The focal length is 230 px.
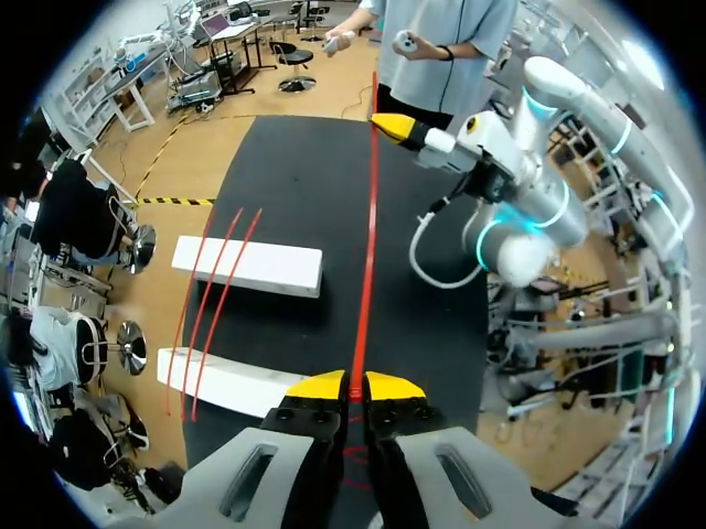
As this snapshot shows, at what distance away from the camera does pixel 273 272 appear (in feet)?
1.145

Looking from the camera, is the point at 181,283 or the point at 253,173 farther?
the point at 181,283

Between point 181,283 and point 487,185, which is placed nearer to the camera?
point 487,185

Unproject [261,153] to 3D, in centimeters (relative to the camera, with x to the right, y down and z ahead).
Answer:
(-25.8, -31.9, 53.3)

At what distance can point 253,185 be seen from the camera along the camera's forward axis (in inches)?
19.84

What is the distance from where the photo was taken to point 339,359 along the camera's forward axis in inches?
16.96

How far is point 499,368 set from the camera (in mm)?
1012

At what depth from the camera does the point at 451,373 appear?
45.0 cm

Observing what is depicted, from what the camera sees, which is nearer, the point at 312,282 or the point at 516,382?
the point at 312,282

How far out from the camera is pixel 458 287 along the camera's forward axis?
19.79 inches

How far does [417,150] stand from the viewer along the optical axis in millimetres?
241

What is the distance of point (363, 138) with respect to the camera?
585 mm

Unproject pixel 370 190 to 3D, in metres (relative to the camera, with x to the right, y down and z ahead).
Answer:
(0.029, -0.198, 0.539)

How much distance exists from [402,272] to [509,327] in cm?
94.9

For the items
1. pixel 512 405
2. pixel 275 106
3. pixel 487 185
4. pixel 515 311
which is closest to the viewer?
pixel 487 185

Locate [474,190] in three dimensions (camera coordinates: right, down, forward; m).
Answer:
(0.151, -0.107, 0.264)

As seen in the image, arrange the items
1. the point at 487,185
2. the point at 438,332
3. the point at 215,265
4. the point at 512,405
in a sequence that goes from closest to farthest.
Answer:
the point at 487,185
the point at 215,265
the point at 438,332
the point at 512,405

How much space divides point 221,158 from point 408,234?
1.648m

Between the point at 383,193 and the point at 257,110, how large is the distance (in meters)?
1.876

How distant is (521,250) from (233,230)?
1.862 feet

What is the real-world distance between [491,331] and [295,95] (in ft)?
8.050

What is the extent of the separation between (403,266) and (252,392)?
15.09 inches

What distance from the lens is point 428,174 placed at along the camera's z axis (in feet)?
1.897
